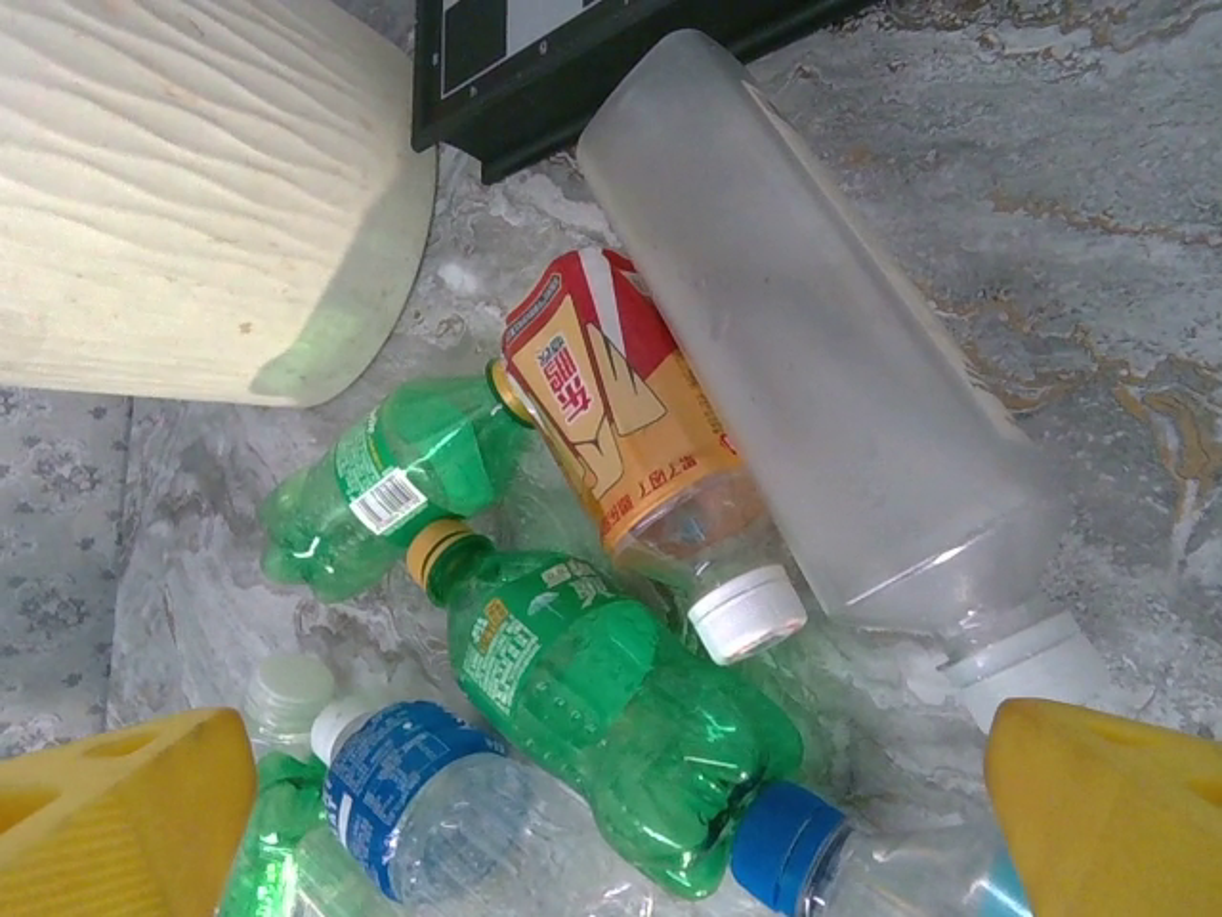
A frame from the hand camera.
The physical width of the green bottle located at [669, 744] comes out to 2.2 inches.
